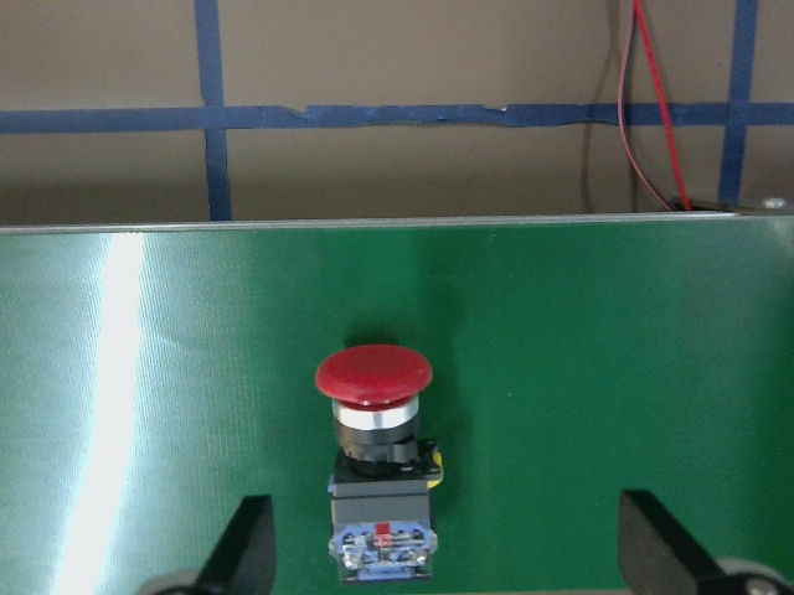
Q1. L/R offset to the red button @ (367,377) from the tips? Round it. Spell it out.
A1. two centimetres left

Q2. How far to go forward till I'm level with the red button @ (367,377)? Round it. Spell it out.
A2. three centimetres

